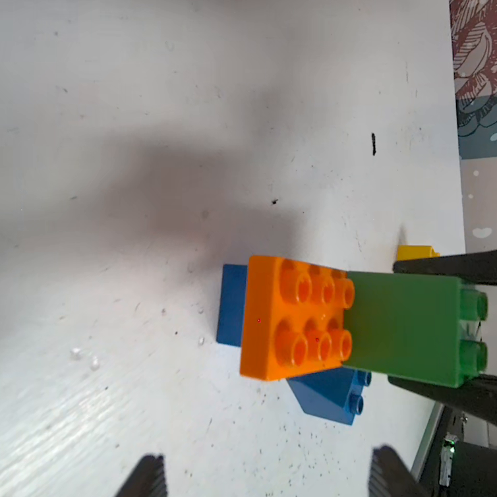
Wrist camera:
If the green brick at (409,314) shifted slightly right in the frame, would the horizontal distance between the green brick at (409,314) and the small blue brick at (233,270) shrink? -> No.
Suppose a radar at the camera lens pinged once. Would the echo off the orange brick at (298,298) arrive after the echo off the small blue brick at (233,270)? -> No.
If the small blue brick at (233,270) is towed to the left on screen, is it being pulled toward the green brick at (409,314)? -> No.
